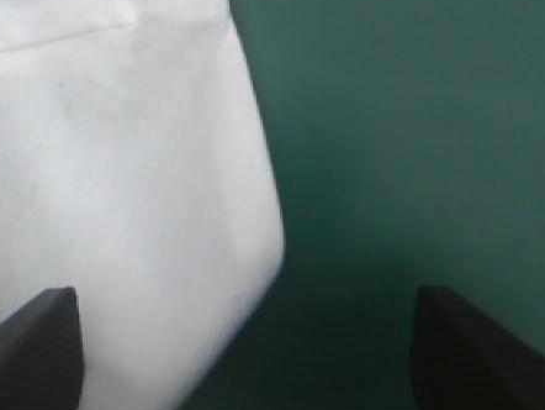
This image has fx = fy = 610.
Input: The surface at [502, 369] and the surface at [86, 174]: which one is nearer to the camera?
Output: The surface at [502, 369]
Input: how far is the surface at [433, 84] from the surface at [86, 174] in real life
(Unit: inches)
Output: 3.4 in
Input: what depth is the surface at [89, 274] at
(Unit: inches)
Output: 5.8 in
Input: I want to know how far the surface at [201, 295] is from the surface at [502, 369]. (Unit: inches)
Output: 3.0 in
